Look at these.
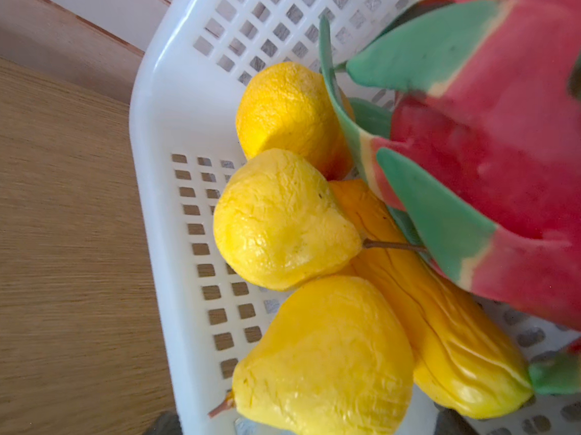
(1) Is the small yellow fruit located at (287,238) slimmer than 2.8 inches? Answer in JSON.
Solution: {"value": true}
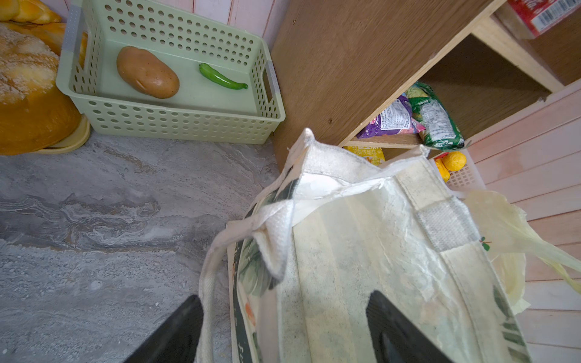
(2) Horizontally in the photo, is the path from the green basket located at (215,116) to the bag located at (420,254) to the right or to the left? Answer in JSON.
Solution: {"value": "right"}
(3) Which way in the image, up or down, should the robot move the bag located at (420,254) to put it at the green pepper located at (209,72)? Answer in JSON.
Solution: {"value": "up"}
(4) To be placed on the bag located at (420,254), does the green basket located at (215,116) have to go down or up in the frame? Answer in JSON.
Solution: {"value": "down"}
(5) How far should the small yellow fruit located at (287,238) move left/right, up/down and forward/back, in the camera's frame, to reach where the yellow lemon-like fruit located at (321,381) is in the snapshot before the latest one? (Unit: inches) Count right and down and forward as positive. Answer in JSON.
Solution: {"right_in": 0.5, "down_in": 1.6, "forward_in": -0.7}
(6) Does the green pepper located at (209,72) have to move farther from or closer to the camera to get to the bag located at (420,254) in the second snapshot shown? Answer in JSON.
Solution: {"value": "closer"}
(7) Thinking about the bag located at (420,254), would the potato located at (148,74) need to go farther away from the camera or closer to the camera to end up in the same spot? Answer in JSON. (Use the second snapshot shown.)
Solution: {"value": "closer"}
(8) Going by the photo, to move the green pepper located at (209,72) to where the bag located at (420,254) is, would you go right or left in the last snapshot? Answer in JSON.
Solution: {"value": "right"}
